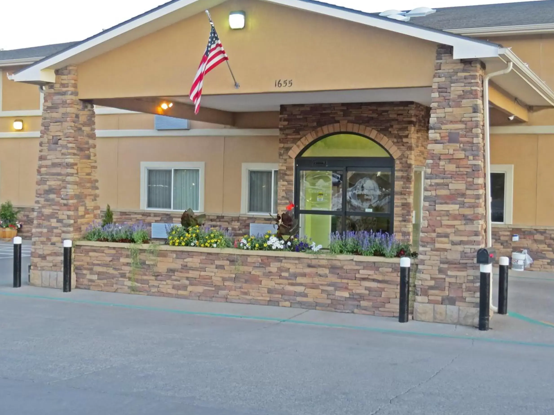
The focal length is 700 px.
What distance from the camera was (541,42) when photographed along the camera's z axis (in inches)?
636

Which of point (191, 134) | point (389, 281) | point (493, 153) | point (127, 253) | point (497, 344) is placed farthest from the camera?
point (191, 134)

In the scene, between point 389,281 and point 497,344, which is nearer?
point 497,344

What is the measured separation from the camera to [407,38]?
35.8ft

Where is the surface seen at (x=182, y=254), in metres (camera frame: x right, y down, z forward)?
(-1.68, 0.84, 12.62)

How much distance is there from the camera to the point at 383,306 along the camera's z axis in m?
11.0

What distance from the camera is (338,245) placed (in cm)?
1157

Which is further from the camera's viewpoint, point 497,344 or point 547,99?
point 547,99

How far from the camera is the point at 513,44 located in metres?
16.4

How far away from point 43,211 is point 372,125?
7.12 meters

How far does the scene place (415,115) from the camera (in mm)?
15301

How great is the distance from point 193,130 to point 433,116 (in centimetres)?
1036

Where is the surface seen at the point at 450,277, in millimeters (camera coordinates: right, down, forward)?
(2584, 1047, 10422)

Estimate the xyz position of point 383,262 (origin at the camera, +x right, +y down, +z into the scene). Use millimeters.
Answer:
(1677, 863, 11044)

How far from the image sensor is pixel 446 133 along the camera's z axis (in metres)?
10.7

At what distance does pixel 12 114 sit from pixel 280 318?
15474 millimetres

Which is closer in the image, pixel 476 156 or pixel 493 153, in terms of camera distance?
pixel 476 156

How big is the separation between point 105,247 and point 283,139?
16.8 feet

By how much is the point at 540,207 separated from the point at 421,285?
22.9 ft

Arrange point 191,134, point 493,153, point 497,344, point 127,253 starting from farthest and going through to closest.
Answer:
point 191,134, point 493,153, point 127,253, point 497,344

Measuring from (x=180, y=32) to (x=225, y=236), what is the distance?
3.77 m

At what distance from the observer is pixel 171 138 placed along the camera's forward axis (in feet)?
66.7

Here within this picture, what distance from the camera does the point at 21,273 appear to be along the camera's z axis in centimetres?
1537
